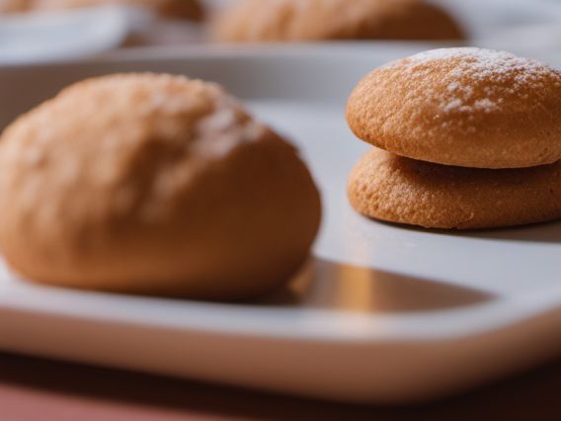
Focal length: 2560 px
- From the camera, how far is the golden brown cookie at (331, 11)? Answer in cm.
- 58.7 centimetres
